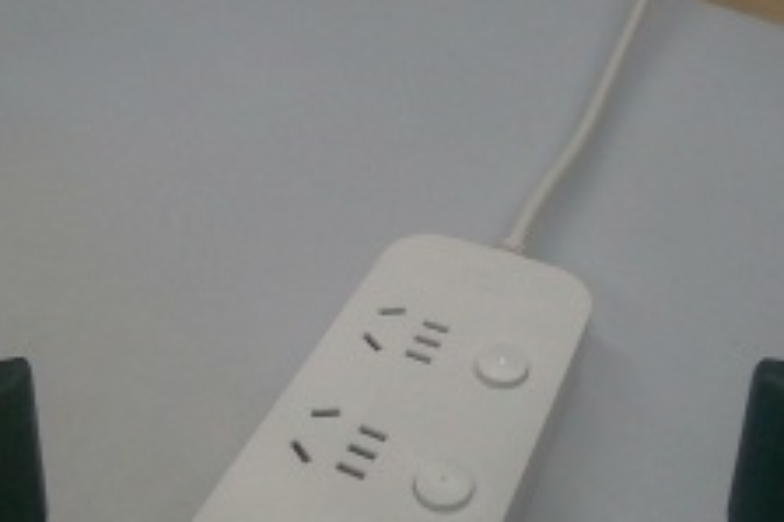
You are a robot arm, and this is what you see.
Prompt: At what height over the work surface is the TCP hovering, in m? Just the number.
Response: 0.107

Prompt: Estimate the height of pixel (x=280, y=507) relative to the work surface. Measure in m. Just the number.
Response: 0.031

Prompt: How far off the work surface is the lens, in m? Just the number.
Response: 0.195

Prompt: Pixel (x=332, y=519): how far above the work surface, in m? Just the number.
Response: 0.031

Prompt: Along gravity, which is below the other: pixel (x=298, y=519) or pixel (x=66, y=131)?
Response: pixel (x=66, y=131)

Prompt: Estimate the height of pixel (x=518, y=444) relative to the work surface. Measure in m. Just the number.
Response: 0.032

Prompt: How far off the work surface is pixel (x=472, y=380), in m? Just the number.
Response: 0.031

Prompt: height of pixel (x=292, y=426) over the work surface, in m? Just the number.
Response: 0.031

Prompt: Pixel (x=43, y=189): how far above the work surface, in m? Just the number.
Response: 0.000

